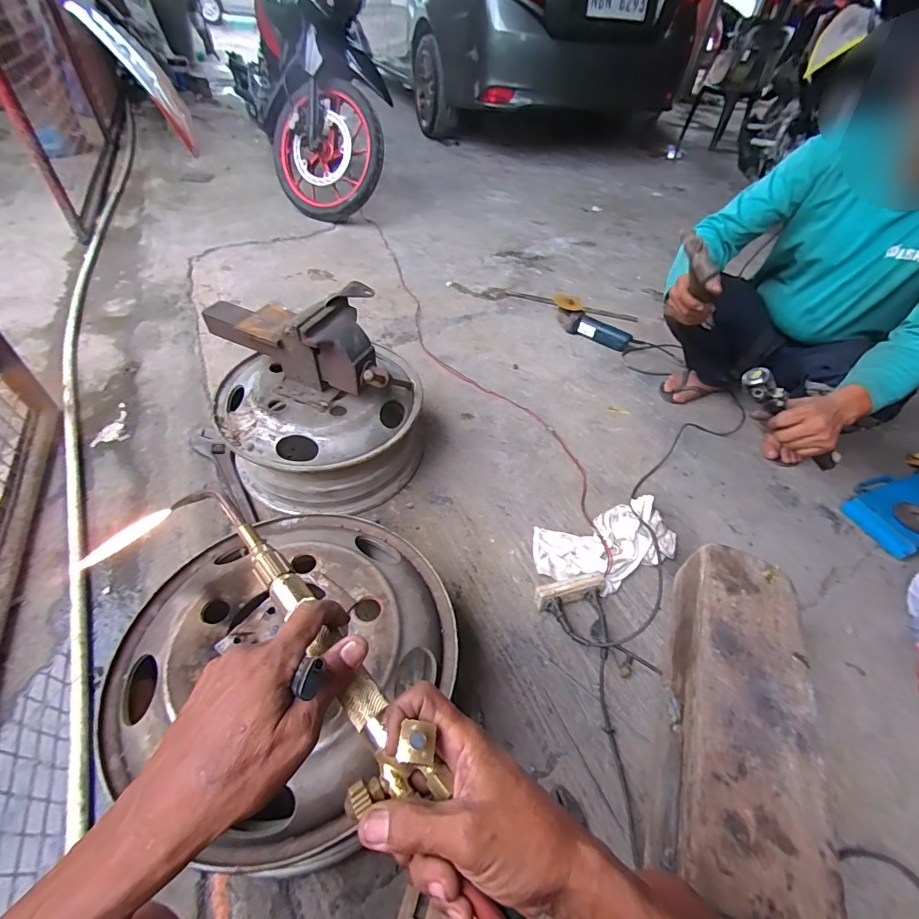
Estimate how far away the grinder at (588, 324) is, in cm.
148.4
